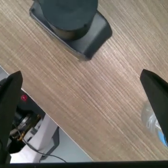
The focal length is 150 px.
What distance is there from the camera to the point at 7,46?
0.652 ft

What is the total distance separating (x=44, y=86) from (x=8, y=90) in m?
0.115

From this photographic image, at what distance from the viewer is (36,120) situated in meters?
0.766

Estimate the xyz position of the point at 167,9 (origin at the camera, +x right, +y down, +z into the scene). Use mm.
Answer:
(109, -99, 211)

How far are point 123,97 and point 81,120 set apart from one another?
0.065m

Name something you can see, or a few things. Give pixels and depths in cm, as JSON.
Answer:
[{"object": "bottle", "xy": [151, 119], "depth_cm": 21.9}]

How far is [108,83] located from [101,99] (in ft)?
0.081

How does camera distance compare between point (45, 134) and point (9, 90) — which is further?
point (45, 134)

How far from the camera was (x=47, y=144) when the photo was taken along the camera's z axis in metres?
0.777

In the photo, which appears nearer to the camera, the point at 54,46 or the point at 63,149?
the point at 54,46

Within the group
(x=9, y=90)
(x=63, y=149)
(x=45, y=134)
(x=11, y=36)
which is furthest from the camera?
(x=63, y=149)

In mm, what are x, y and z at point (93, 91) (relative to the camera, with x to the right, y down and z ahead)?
(12, 10, 211)

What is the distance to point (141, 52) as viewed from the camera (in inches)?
8.36

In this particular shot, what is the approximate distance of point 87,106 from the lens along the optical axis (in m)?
0.212

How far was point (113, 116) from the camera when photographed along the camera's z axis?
0.708 ft

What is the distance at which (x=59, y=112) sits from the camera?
0.210 m

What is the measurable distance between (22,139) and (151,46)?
2.540 ft

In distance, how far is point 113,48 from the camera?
209mm
